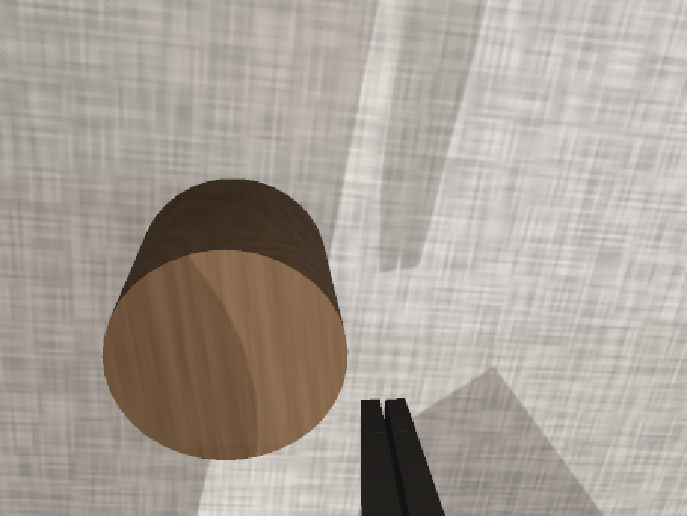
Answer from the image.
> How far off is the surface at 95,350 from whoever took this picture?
12.0 cm
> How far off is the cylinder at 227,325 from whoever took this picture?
8.6 cm
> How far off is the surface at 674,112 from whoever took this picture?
11.6 cm
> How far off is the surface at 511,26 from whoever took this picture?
10.7 cm
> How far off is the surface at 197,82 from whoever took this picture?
10.5 cm
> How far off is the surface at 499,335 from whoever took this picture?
12.9 cm
